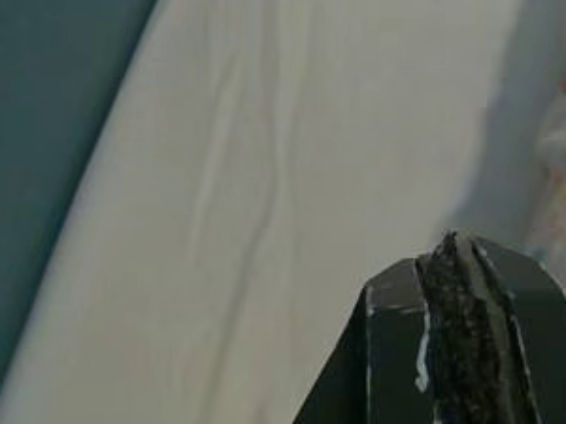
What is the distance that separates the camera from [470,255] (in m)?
0.087

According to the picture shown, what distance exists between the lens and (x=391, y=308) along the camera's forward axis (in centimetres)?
7.8

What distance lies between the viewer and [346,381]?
73mm

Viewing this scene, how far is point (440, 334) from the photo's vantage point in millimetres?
73

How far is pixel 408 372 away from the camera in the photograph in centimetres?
7.0

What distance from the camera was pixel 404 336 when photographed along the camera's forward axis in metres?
0.073

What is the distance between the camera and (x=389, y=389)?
6.8 cm

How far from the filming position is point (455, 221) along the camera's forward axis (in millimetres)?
324
